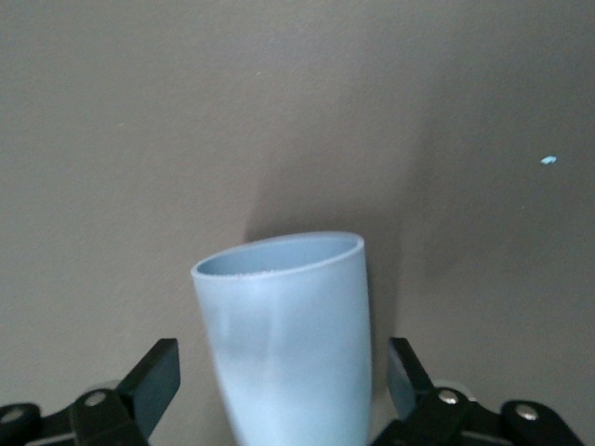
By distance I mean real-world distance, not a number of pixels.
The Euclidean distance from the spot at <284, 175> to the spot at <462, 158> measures 98 millimeters.
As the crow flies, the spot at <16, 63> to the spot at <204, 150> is 121 millimeters.
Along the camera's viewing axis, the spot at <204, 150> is 203 millimeters out.
